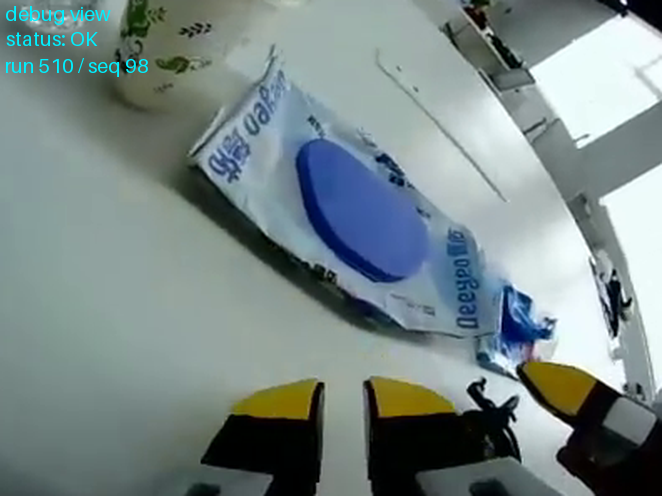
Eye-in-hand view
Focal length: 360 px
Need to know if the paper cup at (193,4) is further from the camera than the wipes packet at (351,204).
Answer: No
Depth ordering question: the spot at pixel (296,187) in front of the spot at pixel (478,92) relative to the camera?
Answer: Yes
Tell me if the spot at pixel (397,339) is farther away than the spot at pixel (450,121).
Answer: No
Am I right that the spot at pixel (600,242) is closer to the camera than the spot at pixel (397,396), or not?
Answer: No
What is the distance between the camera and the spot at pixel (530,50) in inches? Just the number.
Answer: 141.1
